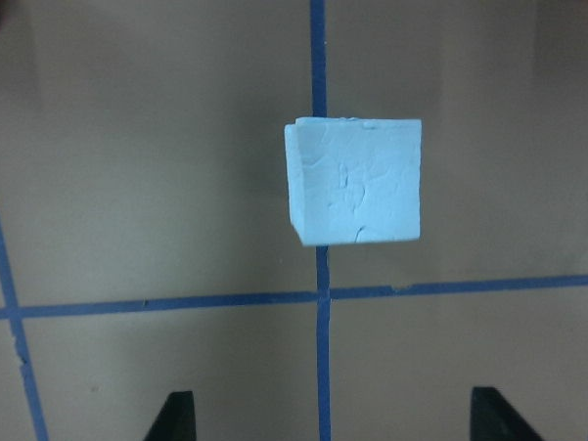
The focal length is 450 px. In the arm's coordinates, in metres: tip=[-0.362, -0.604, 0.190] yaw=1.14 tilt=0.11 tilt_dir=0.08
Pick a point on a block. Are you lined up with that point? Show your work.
Block: at (353, 168)
Where the gripper would land: (298, 260)
Offset right in the image ≈ 0.020 m
Offset up in the image ≈ 0.075 m
Image right, in the arm's axes = (cos(yaw), sin(yaw)) = (cos(1.14), sin(1.14)) = (0.418, 0.909)
Image up, in the arm's axes = (-sin(yaw), cos(yaw)) = (-0.909, 0.418)
Move = offset right · image right + offset up · image up = 0.020 · (0.418, 0.909) + 0.075 · (-0.909, 0.418) = (-0.060, 0.050) m
New position = tip + move = (-0.362, -0.604) + (-0.060, 0.050) = (-0.422, -0.554) m
Length of the move = √((-0.060)² + 0.050²) = 0.078 m
Lined up (within 0.02 m)? 0.078 ≥ 0.02, so no
